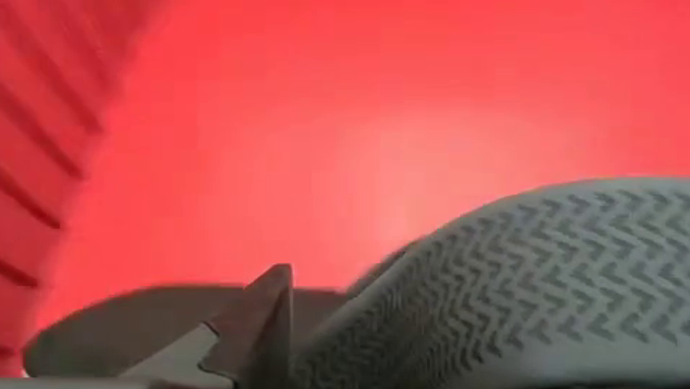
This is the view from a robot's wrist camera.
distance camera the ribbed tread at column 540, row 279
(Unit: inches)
2.6

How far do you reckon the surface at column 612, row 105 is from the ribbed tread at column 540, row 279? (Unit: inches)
8.5

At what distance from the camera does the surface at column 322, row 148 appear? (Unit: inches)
9.6

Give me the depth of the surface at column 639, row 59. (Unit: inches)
10.2

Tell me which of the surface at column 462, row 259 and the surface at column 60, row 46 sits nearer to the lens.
surface at column 462, row 259

